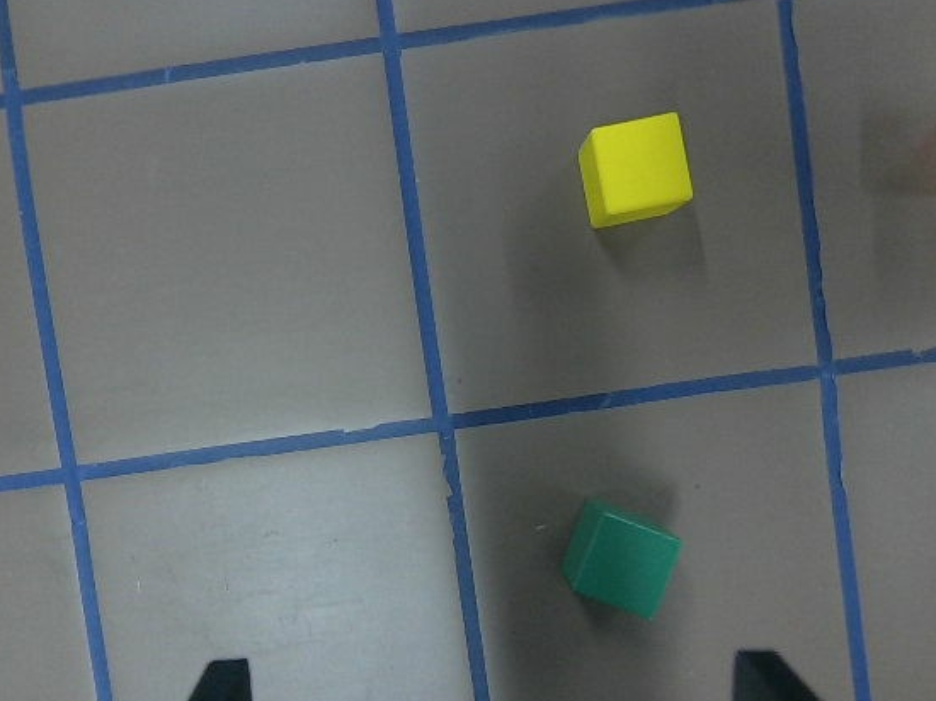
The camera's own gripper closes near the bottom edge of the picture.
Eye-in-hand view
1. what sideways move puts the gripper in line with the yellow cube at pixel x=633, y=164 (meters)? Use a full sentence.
To line the gripper up with the yellow cube at pixel x=633, y=164, it needs to move 0.101 meters right.
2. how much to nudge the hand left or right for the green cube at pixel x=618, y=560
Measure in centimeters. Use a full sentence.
To line the gripper up with the green cube at pixel x=618, y=560, it needs to move 9.5 centimeters right.
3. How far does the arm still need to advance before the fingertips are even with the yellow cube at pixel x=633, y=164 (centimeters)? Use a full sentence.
The fingertips would draw level with the yellow cube at pixel x=633, y=164 after a forward move of 29.7 centimeters.
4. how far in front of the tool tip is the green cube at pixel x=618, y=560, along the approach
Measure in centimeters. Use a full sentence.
The forward offset of the green cube at pixel x=618, y=560 from the gripper's fingertips along the gripper's pointing direction is 28.0 centimeters.
